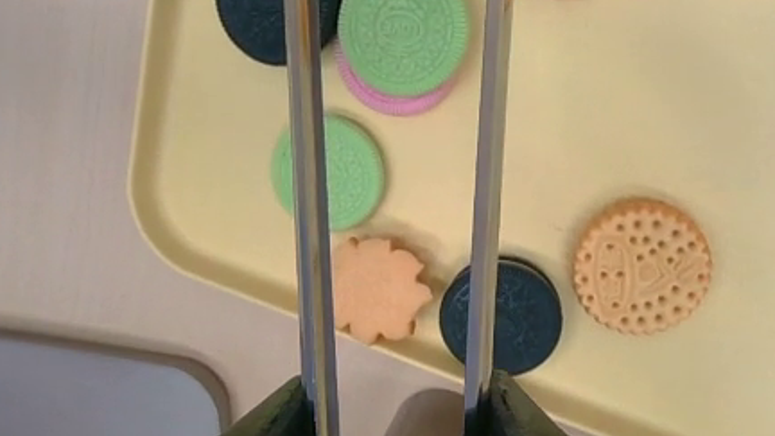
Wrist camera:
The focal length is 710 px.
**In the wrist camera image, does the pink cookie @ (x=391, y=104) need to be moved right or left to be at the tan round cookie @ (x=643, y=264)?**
right

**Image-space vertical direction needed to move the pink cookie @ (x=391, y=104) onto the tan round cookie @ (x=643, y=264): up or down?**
down

